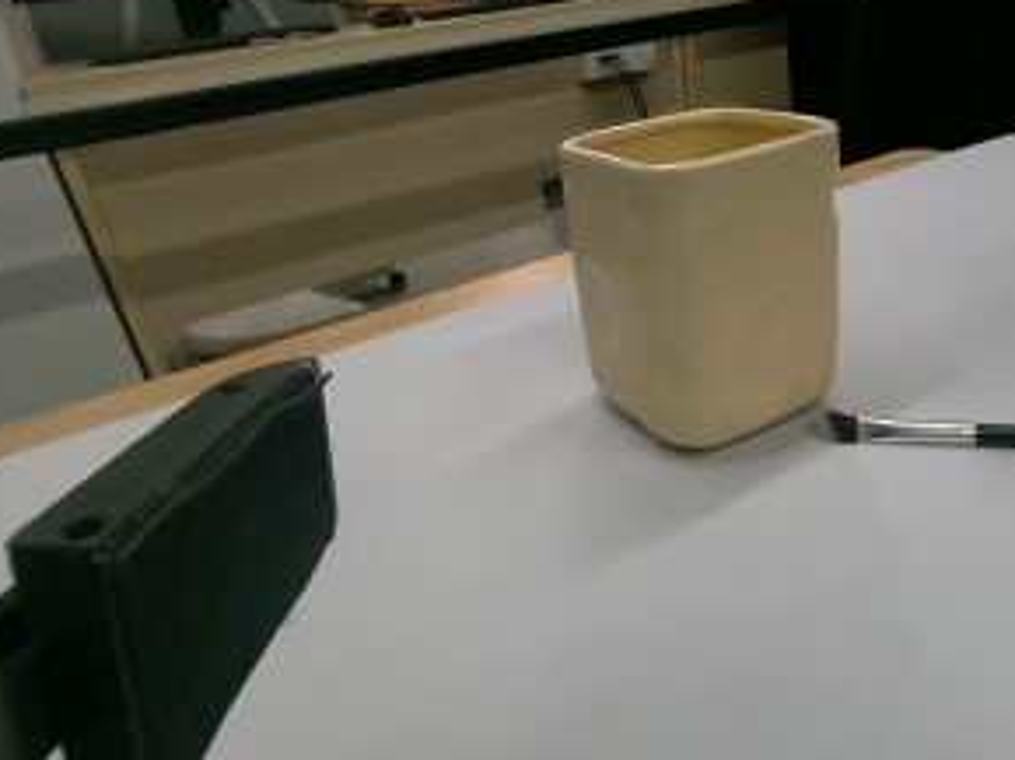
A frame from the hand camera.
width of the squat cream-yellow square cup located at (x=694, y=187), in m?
Approximately 0.096 metres.

